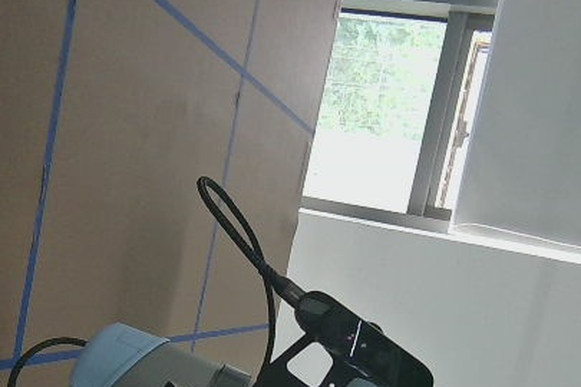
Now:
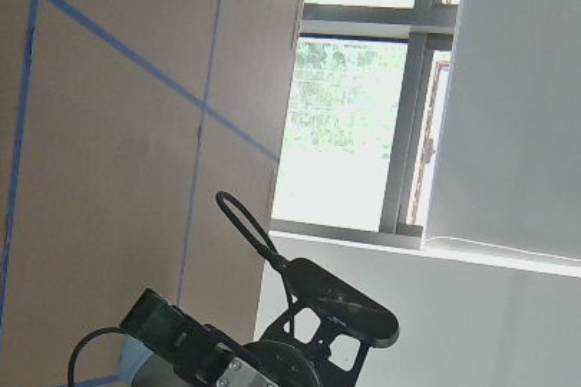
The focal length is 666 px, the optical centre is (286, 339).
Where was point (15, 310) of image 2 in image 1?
[47, 270]
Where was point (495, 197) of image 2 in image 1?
[528, 183]
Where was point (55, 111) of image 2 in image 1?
[96, 65]
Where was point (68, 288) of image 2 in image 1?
[100, 251]
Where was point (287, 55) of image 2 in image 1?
[329, 25]
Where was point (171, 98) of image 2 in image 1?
[211, 61]
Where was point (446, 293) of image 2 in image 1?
[472, 279]
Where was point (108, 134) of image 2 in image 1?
[147, 93]
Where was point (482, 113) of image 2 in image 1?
[520, 97]
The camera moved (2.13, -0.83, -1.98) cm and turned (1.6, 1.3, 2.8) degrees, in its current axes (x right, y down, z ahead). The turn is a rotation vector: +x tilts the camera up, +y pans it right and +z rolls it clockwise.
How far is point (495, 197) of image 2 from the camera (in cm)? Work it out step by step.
In image 1: (528, 183)
Lens distortion: small
Without the rotation = (528, 183) rotated by (-1.6, -1.3, -2.8) degrees = (502, 193)
Parallax in x = 502 − 495 = 7 px, too small to triangulate
Depth by eye ≈ 230.9 cm
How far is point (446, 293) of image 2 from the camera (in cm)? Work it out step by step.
In image 1: (472, 279)
Lens distortion: small
Without the rotation = (472, 279) rotated by (-1.6, -1.3, -2.8) degrees = (453, 289)
Parallax in x = 453 − 446 = 7 px, too small to triangulate
Depth by eye ≈ 240.1 cm
